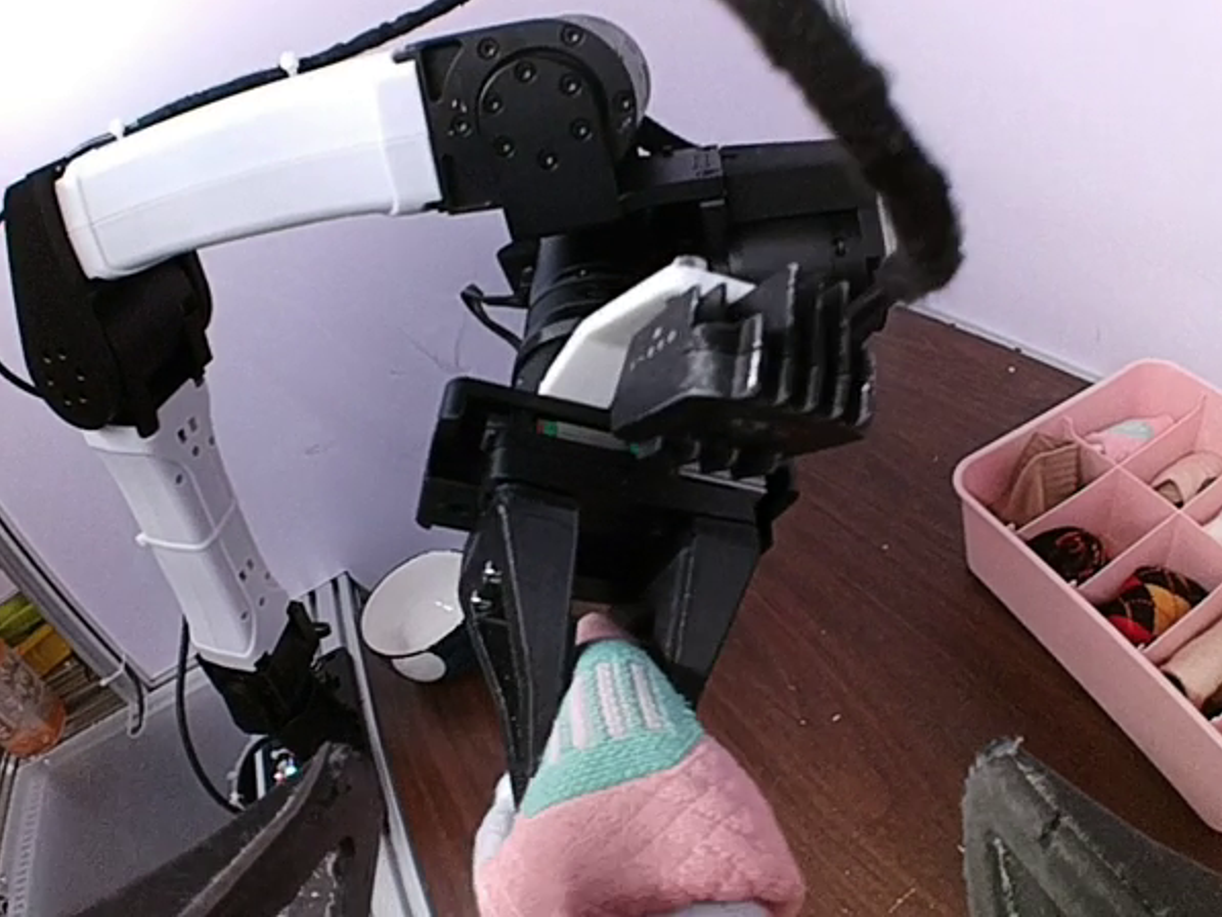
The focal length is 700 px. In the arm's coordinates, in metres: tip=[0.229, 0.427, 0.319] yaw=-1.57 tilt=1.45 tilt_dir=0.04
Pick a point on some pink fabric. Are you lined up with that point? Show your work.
Pink fabric: pixel (680, 836)
Going straight down, the gripper lands at: (698, 840)
Offset right in the image ≈ -0.003 m
Offset up in the image ≈ 0.001 m
Image right, in the arm's axes = (cos(yaw), sin(yaw)) = (cos(-1.57), sin(-1.57)) = (0.001, -1.000)
Image up, in the arm's axes = (-sin(yaw), cos(yaw)) = (1.000, 0.001)
Move = offset right × image right + offset up × image up = -0.003 × (0.001, -1.000) + 0.001 × (1.000, 0.001) = (0.001, 0.003) m
Goal = tip + move = (0.229, 0.427) + (0.001, 0.003) = (0.230, 0.430) m
Distance to move = √(0.001² + 0.003²) = 0.003 m
Lined up (within 0.02 m)? 0.003 < 0.02, so yes
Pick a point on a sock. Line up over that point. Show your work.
Sock: pixel (639, 819)
Going straight down, the gripper lands at: (698, 840)
Offset right in the image ≈ -0.010 m
Offset up in the image ≈ 0.005 m
Image right, in the arm's axes = (cos(yaw), sin(yaw)) = (cos(-1.57), sin(-1.57)) = (0.001, -1.000)
Image up, in the arm's axes = (-sin(yaw), cos(yaw)) = (1.000, 0.001)
Move = offset right × image right + offset up × image up = -0.010 × (0.001, -1.000) + 0.005 × (1.000, 0.001) = (0.005, 0.010) m
Goal = tip + move = (0.229, 0.427) + (0.005, 0.010) = (0.234, 0.437) m
Distance to move = √(0.005² + 0.010²) = 0.011 m
Lined up before the move (within 0.02 m)? 0.011 < 0.02, so yes
